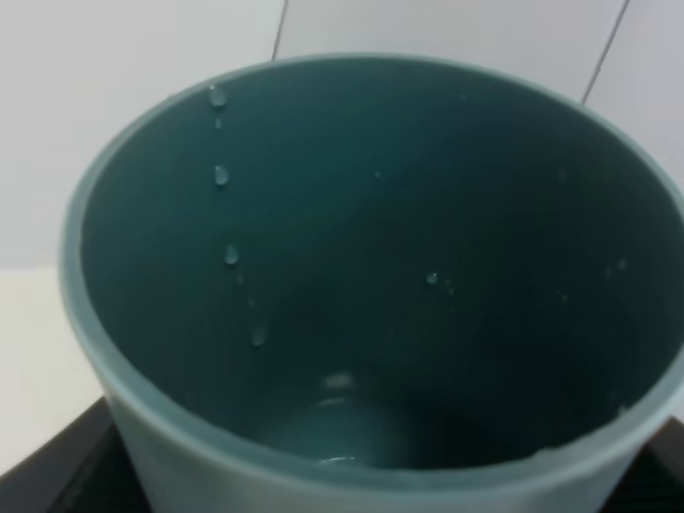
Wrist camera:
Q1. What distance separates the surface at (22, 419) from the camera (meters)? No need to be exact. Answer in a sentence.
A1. From the viewpoint of this photo, the surface at (22, 419) is 0.50 m away.

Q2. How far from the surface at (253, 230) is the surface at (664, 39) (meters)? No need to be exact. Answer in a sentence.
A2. Going straight from the surface at (664, 39) to the surface at (253, 230) covers 0.70 m.

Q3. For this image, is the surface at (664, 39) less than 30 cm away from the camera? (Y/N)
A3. N

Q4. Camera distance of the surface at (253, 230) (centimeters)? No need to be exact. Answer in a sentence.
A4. Relative to the camera, the surface at (253, 230) sits at a depth of 12 cm.

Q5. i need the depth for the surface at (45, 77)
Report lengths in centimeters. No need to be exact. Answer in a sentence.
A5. The camera sees the surface at (45, 77) at a depth of 55 cm.

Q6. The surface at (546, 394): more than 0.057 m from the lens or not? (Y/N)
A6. Y

